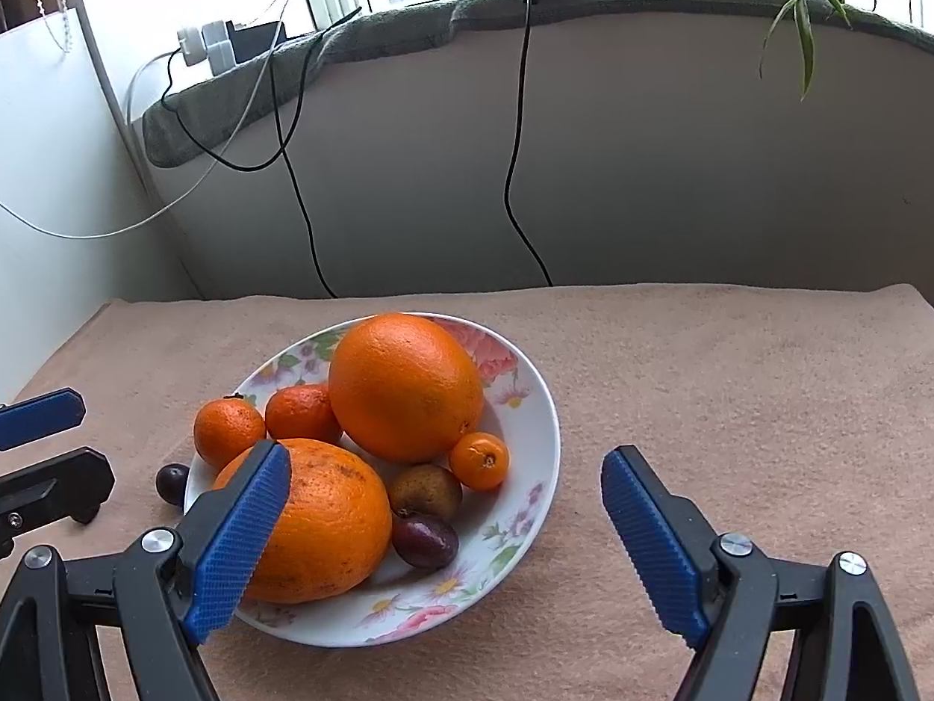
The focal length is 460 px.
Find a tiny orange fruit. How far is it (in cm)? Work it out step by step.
Location: (478, 459)
Endpoints: (455, 445), (505, 476)
Span in the image = √((505 - 455)² + (476 - 445)²) = 59 px
True span ≈ 2.4 cm
Distance = focal length · true span / span in the image = 460 · 2.4 / 59 = 18.7 cm
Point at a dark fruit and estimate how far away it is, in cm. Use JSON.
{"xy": [425, 543], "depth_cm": 15.3}
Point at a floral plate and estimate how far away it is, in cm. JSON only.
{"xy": [400, 600], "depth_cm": 14.5}
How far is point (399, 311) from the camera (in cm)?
32.2
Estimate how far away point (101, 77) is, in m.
0.417
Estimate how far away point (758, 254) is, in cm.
36.9
